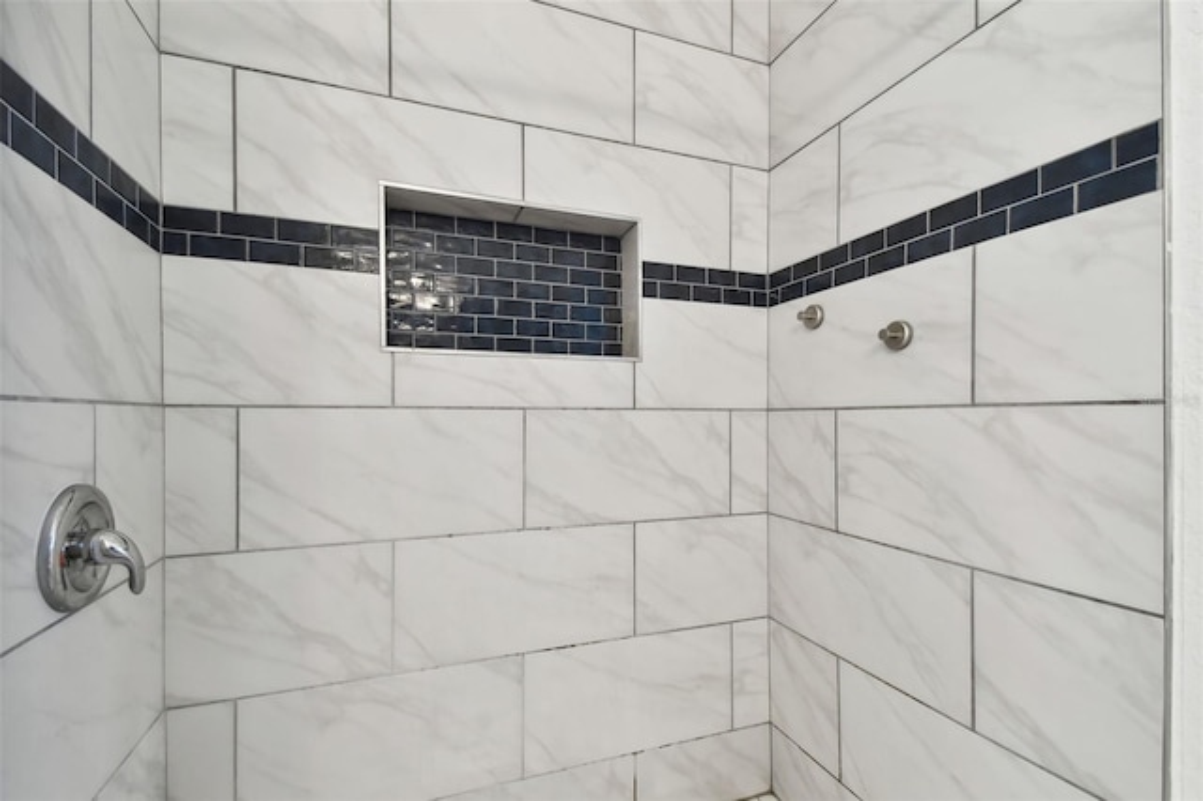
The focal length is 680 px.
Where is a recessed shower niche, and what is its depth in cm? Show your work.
Location: (506, 277)
Opposite edges: (382, 258), (638, 296)
Size in the image = √((638 − 382)² + (296 − 258)²) = 259 px
Actual size ≈ 63.9 cm
Distance from the camera = focal length × actual size / size in the image = 680 × 63.9 / 259 = 167.8 cm
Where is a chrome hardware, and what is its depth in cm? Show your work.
Location: (83, 549)
Opposite edges: (79, 608), (85, 484)
Size in the image = √((85 − 79)² + (608 − 484)²) = 124 px
Actual size ≈ 17.8 cm
Distance from the camera = focal length × actual size / size in the image = 680 × 17.8 / 124 = 97.6 cm
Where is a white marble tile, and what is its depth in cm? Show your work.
Location: (1015, 493)
Opposite edges: (843, 463), (1162, 516)
Size in the image = √((1162 − 843)² + (516 − 463)²) = 323 px
Actual size ≈ 54.7 cm
Distance from the camera = focal length × actual size / size in the image = 680 × 54.7 / 323 = 115.2 cm
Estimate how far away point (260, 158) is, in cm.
136.5
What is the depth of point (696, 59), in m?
1.713
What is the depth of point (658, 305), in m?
1.680
